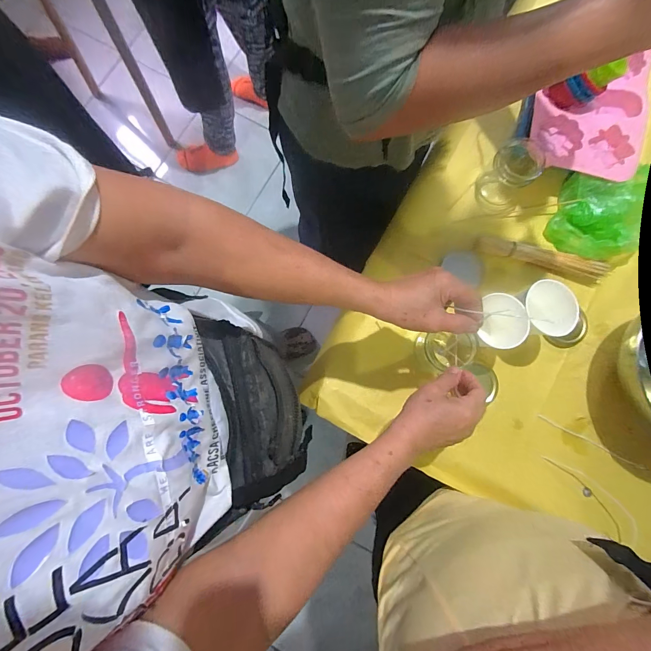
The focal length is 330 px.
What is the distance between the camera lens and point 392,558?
0.391 m

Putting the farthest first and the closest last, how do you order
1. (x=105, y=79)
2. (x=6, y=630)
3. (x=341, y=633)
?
(x=105, y=79) > (x=341, y=633) > (x=6, y=630)

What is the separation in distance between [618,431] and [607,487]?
0.270 ft

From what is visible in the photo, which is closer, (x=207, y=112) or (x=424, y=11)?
(x=424, y=11)

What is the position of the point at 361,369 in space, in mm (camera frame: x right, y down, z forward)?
(55, 67, 501)

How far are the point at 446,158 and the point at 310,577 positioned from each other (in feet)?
1.997

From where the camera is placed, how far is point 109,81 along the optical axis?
116.9 cm

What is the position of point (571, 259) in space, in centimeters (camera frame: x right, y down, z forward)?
(37.2, -10.0, 49.9)

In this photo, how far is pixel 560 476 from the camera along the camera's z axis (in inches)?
18.71

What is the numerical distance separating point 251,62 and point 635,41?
3.677 feet

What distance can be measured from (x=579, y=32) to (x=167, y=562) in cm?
47.2

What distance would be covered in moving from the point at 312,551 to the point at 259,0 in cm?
120.4

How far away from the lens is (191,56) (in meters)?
0.854

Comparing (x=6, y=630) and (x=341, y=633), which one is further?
(x=341, y=633)

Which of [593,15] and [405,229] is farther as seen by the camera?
[405,229]

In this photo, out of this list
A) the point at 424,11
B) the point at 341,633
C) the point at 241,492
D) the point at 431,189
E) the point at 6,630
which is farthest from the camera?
the point at 341,633

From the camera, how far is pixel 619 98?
496 mm

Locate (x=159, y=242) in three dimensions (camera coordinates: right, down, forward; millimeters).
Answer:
(-131, -66, 261)

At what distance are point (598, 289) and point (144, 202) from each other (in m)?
0.632

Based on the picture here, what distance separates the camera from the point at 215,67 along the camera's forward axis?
87.6cm

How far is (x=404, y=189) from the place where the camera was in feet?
2.012

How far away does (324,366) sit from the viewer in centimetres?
51.2

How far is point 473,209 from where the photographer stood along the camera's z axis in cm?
54.0
